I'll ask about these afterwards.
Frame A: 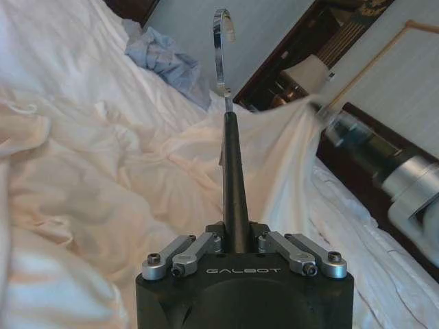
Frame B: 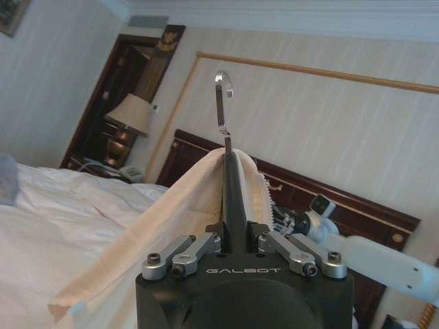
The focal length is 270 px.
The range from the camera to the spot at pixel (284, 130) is 203 cm.
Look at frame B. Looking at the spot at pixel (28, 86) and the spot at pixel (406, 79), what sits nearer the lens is the spot at pixel (406, 79).
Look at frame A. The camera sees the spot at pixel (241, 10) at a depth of 318 cm.
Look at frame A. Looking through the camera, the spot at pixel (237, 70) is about 359 cm away.
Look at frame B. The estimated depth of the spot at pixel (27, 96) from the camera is 289 cm.
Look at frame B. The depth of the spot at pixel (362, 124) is 177 cm.
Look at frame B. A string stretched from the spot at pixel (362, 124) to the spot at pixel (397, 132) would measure 20 cm.
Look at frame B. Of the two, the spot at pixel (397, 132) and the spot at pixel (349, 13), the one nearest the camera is the spot at pixel (397, 132).
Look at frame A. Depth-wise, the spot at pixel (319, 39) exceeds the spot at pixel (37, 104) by 302 cm.
